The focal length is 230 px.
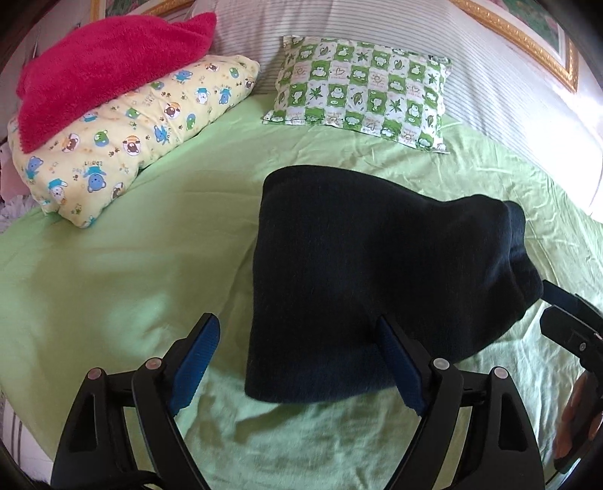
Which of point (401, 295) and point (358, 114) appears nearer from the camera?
point (401, 295)

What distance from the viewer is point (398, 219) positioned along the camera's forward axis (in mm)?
145

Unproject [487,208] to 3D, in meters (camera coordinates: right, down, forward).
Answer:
(0.158, -0.037, 0.141)

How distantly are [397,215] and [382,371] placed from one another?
100mm

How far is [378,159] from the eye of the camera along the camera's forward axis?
0.318 m

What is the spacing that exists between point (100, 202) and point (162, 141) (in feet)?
0.453

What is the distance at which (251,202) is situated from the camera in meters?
0.242

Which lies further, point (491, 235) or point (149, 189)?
point (149, 189)

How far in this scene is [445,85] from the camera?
320mm

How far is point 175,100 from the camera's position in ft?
0.941

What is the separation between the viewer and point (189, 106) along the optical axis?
12.16 inches

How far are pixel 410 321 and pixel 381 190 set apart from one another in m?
0.090

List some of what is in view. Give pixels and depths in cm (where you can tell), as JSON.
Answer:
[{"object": "green-and-white checked pillow", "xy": [361, 90], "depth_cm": 32.5}, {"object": "yellow cartoon-print pillow", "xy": [132, 139], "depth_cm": 23.4}, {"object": "dark navy pants", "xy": [377, 264], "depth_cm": 13.2}, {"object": "green bed sheet", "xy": [132, 271], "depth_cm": 17.5}, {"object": "red fluffy blanket", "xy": [105, 71]}]

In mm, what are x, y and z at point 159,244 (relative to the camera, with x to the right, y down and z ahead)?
(-134, -9, 198)

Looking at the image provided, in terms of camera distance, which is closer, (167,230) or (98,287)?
(98,287)

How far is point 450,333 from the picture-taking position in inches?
4.63

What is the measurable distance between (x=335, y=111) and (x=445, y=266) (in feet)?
1.138

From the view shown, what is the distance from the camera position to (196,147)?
32.5 cm
